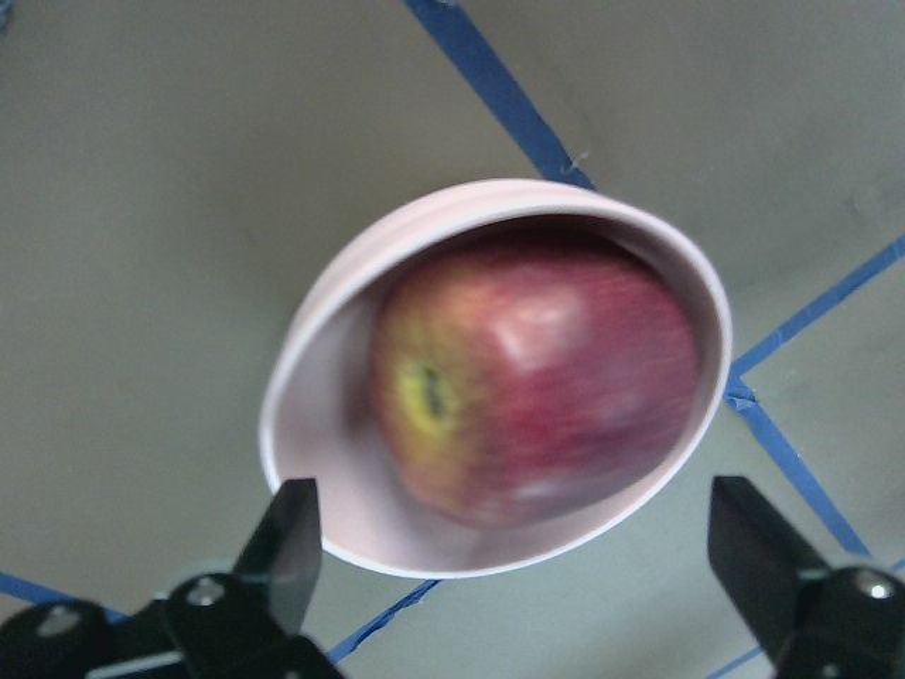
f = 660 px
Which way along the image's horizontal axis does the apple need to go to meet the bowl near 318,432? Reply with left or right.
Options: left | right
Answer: left
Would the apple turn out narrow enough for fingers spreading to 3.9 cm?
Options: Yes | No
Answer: No
